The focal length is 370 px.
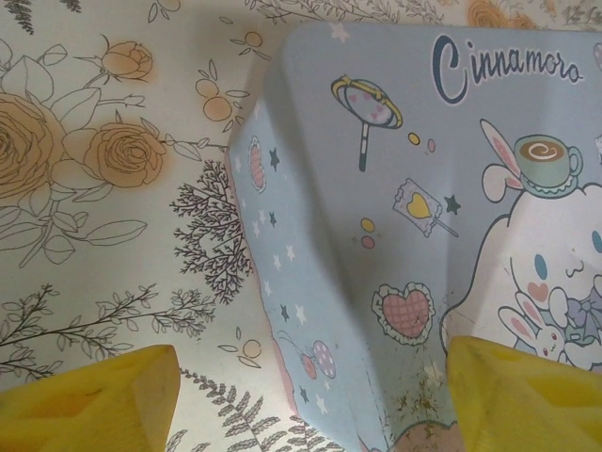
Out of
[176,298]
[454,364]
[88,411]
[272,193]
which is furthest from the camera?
[176,298]

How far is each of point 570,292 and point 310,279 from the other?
88 millimetres

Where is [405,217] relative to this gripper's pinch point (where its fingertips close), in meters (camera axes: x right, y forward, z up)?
(0.025, 0.003, 0.037)

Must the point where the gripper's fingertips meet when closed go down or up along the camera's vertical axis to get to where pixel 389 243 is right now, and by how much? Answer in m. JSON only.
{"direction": "up", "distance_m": 0.030}

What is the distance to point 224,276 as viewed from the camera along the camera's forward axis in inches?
5.80

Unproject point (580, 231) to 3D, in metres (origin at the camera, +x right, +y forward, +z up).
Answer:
(0.098, 0.129, -0.002)

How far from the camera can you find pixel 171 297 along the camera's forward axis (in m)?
0.138

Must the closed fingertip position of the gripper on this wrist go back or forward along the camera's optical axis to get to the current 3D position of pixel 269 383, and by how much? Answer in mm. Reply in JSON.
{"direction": "forward", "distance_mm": 53}

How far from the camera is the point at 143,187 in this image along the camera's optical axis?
141 millimetres

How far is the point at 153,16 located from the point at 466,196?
0.146 metres

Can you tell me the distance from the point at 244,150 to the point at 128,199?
0.048 meters

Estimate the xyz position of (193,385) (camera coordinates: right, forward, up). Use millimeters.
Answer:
(-41, 135, -59)

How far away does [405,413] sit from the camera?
0.292 feet

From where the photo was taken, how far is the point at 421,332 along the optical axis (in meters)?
0.093

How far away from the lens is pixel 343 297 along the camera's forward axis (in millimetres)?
89

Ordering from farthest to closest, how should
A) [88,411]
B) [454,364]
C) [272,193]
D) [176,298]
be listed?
[176,298] > [272,193] > [454,364] > [88,411]

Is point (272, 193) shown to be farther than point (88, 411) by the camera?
Yes

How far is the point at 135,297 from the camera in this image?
0.436ft

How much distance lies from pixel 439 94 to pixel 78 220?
129 millimetres

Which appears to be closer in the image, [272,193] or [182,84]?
[272,193]

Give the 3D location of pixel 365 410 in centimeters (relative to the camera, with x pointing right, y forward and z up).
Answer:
(1.6, 9.3, -4.7)

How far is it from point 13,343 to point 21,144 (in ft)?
0.220

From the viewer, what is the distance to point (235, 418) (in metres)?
0.139

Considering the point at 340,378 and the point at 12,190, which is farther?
the point at 12,190

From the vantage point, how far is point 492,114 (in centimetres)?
12.0

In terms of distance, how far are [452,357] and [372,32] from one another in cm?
9.2

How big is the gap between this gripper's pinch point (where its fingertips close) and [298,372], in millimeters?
44
